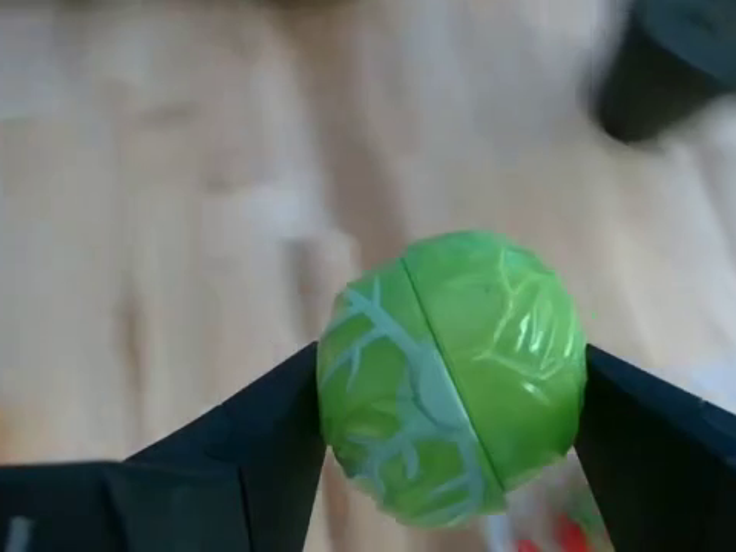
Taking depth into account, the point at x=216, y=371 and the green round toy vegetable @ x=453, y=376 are 9.8 inches apart.
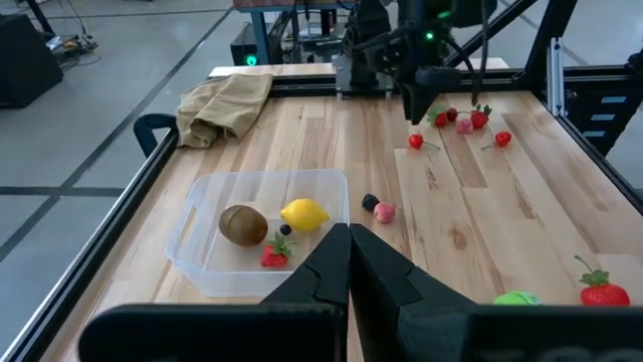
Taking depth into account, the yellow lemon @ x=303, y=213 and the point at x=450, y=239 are 7.6 inches apart.
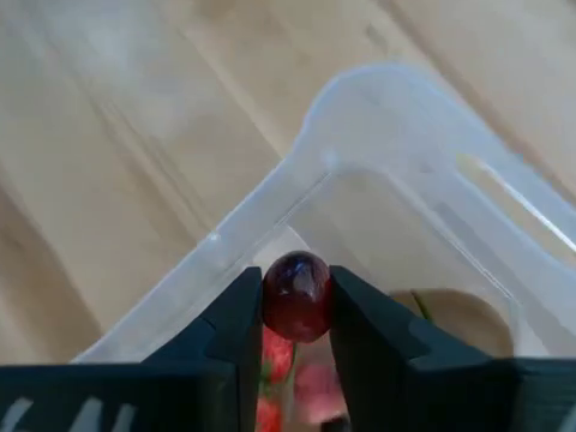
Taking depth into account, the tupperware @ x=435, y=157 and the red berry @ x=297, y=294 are 5.1 inches apart.
